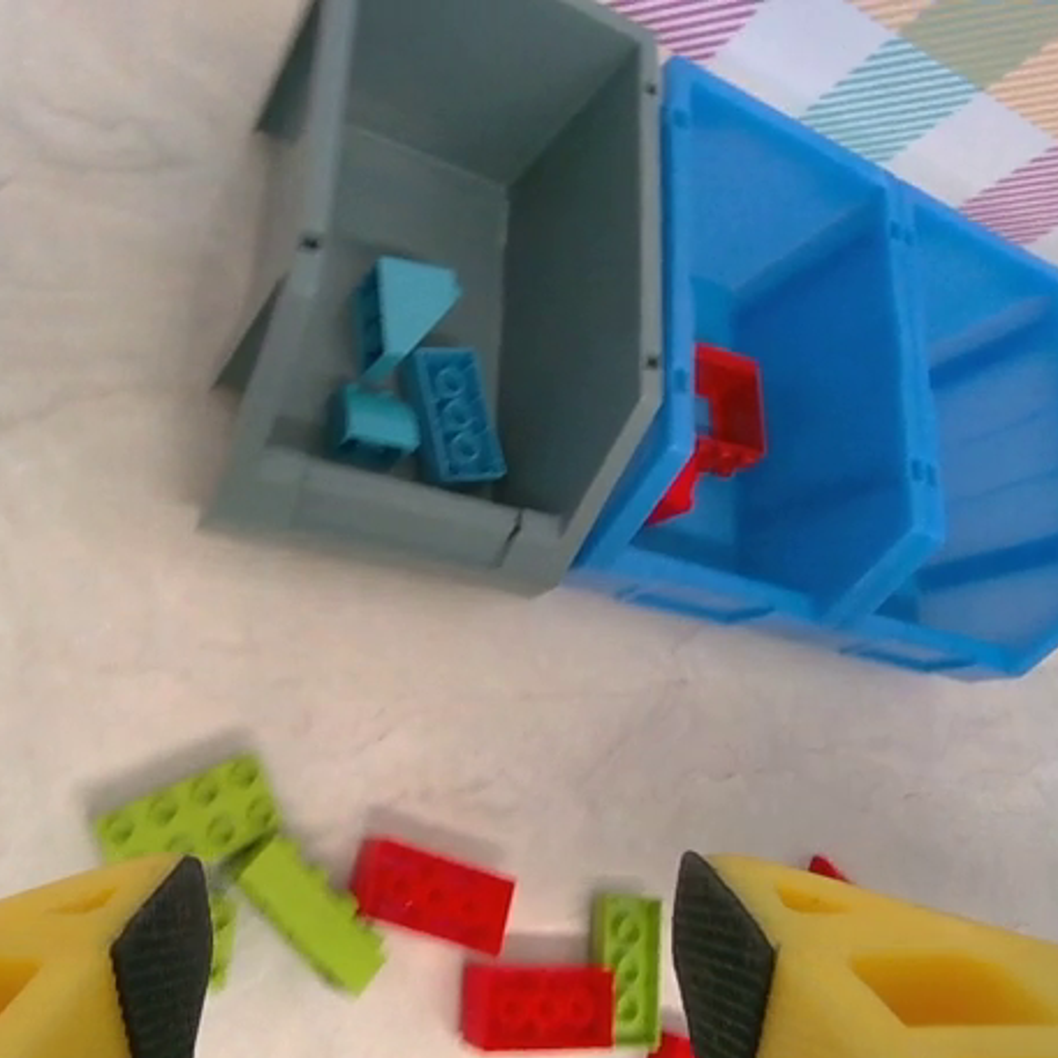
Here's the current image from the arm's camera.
**Question:** If the arm must stay on the far side of the long green brick at pixel (626, 920) from the blue brick at pixel (441, 376), which side of the long green brick at pixel (626, 920) should it be on, left or right?
**Answer:** right

**Question:** In image terms, which way, right or left, should the gripper shift to go from the blue brick at pixel (441, 376) over to the long green brick at pixel (626, 920)?
**Answer:** right

**Question:** To slide the blue bin at pixel (790, 267) to the nearest side edge of the photo, which way should it move, left or right?
**Answer:** right

